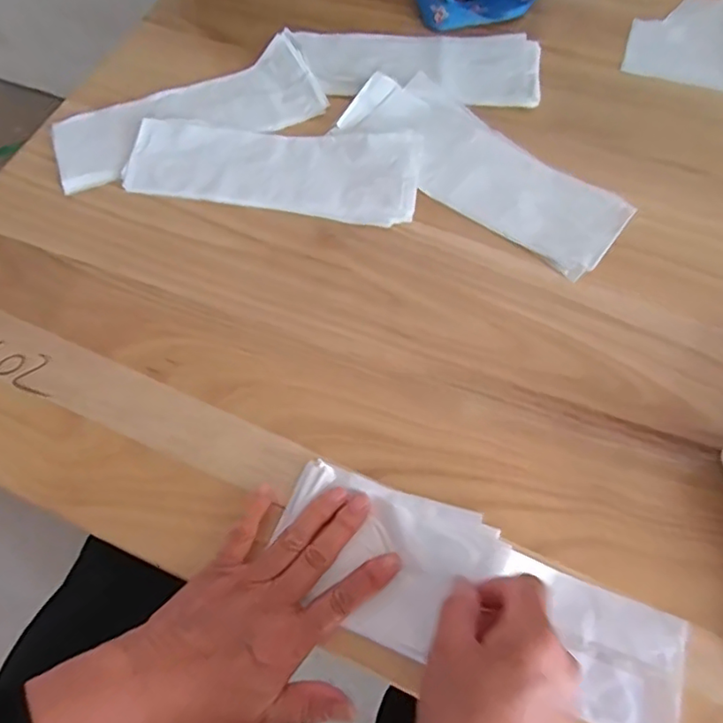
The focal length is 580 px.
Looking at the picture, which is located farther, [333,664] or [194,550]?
[333,664]

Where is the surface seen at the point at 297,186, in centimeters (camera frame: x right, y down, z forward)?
(-5.6, -15.4, 51.0)

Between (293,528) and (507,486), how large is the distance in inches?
5.79

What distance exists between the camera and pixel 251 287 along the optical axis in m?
0.464

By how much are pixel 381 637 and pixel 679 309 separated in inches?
12.94

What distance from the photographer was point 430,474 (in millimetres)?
405

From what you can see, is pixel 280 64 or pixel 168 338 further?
pixel 280 64

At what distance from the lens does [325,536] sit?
363mm

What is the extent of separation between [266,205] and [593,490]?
345 millimetres

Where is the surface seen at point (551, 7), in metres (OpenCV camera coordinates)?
(0.199, -0.371, 0.609)

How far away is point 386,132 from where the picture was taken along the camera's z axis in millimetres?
521

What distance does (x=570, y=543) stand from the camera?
0.376 metres

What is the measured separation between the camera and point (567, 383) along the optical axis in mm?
427

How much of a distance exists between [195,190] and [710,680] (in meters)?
0.514

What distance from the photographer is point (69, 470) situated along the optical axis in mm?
409

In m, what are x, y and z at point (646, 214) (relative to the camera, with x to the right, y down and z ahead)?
(0.236, -0.122, 0.482)

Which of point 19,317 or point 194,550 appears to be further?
point 19,317

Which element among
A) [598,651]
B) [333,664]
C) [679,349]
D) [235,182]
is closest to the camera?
[598,651]

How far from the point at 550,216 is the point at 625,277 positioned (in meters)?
0.078

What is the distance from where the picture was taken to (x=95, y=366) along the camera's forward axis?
443mm

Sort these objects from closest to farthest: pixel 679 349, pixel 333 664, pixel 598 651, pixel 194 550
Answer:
pixel 598 651 → pixel 194 550 → pixel 679 349 → pixel 333 664

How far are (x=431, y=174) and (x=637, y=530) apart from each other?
0.323 metres

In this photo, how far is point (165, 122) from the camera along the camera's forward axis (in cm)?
53.8
